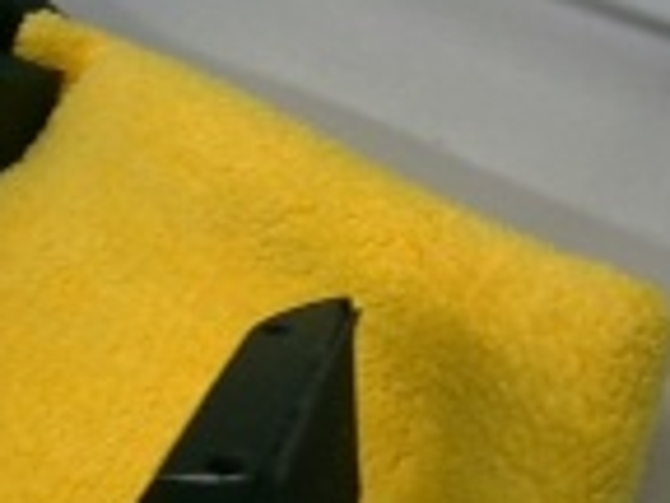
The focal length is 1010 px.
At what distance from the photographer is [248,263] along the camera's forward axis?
0.13 m

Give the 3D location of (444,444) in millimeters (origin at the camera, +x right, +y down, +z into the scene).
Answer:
(11, 19, 97)

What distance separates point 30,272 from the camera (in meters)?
0.15

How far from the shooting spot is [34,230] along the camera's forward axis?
15.9cm

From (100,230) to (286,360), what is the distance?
70 mm

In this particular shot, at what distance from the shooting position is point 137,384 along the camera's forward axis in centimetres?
12.7

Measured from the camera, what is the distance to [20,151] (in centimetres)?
17.4

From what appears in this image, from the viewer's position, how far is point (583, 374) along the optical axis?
8.8 centimetres

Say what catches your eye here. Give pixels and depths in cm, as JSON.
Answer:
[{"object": "cloth", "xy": [90, 379], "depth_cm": 13.1}]

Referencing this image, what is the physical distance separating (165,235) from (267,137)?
1.9 centimetres

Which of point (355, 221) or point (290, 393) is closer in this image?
point (290, 393)

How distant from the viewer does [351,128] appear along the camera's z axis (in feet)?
0.57

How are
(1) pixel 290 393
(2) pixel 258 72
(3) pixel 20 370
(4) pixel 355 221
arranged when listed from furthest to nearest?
(2) pixel 258 72, (3) pixel 20 370, (4) pixel 355 221, (1) pixel 290 393

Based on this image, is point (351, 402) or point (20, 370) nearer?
point (351, 402)

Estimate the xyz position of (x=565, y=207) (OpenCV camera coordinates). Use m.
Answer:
(0.035, -0.007, 0.148)

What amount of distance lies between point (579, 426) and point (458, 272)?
0.81 inches

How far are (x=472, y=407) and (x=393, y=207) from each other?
0.03 metres

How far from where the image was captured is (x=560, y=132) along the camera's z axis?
156 mm
